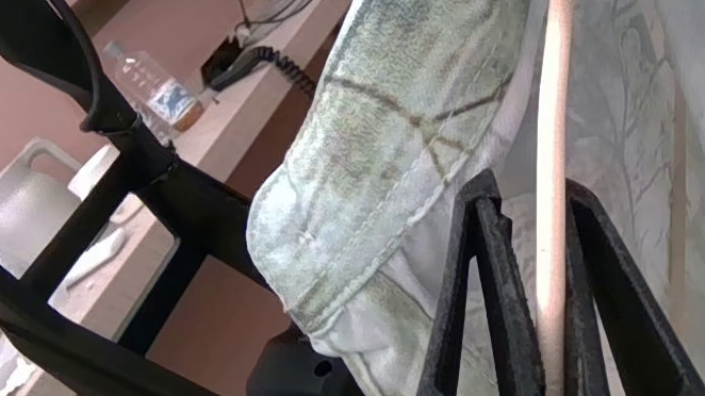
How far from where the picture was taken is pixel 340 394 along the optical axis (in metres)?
0.30

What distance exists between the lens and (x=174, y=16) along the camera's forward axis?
4.843 feet

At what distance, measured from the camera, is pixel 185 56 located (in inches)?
58.57

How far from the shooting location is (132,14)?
4.666ft
